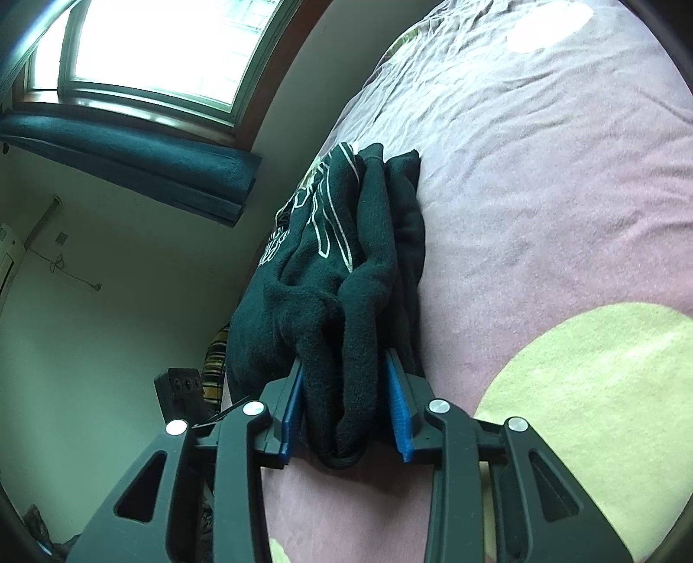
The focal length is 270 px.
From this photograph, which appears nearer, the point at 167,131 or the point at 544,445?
the point at 544,445

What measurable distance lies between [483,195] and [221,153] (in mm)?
888

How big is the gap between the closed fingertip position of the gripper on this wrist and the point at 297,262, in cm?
7.1

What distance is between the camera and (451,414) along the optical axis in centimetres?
7.4

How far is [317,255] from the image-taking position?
0.541 feet

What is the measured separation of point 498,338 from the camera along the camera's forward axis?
3.95 inches

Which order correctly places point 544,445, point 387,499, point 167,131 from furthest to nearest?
point 167,131
point 387,499
point 544,445

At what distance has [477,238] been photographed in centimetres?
12.9

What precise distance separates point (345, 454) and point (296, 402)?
0.034 m

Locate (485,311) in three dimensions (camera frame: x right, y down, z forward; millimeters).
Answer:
(63, 9, 112)

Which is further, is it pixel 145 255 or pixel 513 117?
pixel 145 255

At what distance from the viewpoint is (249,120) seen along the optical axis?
0.675 m

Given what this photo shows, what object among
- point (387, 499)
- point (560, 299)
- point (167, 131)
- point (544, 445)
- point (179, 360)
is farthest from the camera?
point (179, 360)

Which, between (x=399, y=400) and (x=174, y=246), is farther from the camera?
(x=174, y=246)

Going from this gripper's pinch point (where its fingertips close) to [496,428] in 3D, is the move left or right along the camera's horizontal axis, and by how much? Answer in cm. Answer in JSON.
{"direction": "right", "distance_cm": 4.9}

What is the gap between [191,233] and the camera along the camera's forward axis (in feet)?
3.504

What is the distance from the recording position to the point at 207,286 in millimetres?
1328

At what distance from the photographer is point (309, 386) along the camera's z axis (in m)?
0.102

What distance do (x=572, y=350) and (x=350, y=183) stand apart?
0.169 meters

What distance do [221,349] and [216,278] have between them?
572mm

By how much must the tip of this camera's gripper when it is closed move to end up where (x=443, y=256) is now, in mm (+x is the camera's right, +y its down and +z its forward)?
(55, -58, 22)

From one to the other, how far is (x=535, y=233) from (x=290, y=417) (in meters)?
0.125

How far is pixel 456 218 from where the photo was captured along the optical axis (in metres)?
0.149

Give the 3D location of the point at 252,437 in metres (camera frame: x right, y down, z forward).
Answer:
(-0.030, 0.045, 0.069)

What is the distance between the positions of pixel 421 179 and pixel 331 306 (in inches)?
5.74

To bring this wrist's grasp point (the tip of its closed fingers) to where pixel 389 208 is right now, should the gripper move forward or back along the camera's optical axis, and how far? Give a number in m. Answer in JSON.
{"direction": "forward", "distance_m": 0.038}

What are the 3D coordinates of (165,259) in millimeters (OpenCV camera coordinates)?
(-1029, -181, 1224)
